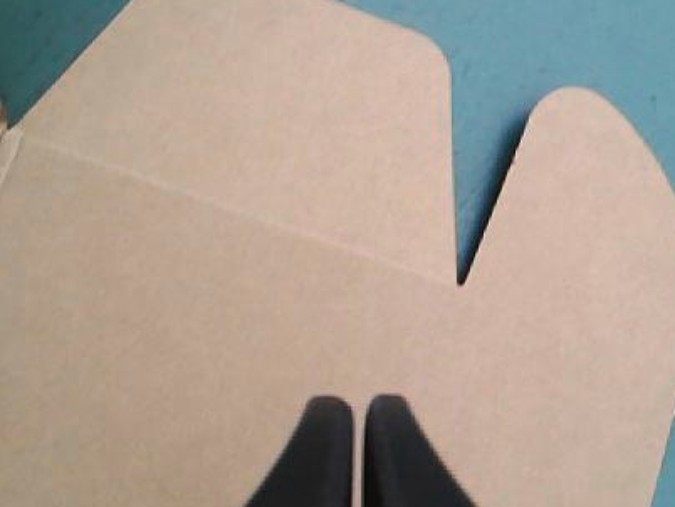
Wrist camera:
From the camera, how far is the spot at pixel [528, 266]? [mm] The spot at pixel [528, 266] sits about 347 mm away.
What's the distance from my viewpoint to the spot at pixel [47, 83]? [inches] 12.7 in from the camera.
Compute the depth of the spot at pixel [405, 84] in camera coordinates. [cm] Maybe 34.9 cm.
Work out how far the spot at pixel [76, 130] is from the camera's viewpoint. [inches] Depth: 12.7 in.
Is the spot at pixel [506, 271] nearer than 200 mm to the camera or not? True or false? False.
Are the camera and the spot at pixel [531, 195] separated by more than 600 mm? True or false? False.
